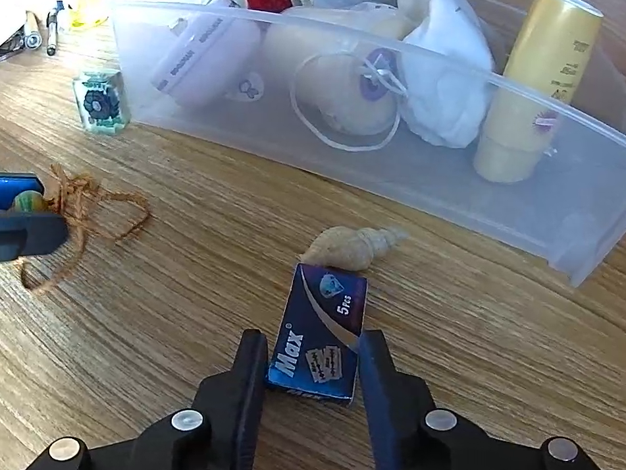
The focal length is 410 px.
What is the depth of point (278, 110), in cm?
17.0
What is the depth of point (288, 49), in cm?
14.4
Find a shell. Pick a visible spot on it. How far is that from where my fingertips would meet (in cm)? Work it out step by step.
Where the fingertips would meet: pixel (312, 356), depth ~ 12.9 cm
Shell: pixel (342, 247), depth ~ 15.1 cm
Forward = object depth - fingertip depth = 15.1 - 12.9 = 2.2 cm
Right of the fingertips ~ 1.1 cm
Down from the fingertips ~ -3.5 cm
Distance = sqrt(forward**2 + right**2 + down**2) = sqrt(2.2**2 + 1.1**2 + (-3.5)**2) = 4.3 cm
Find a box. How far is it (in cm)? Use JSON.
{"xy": [316, 345], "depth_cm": 12.6}
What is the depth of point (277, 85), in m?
0.16
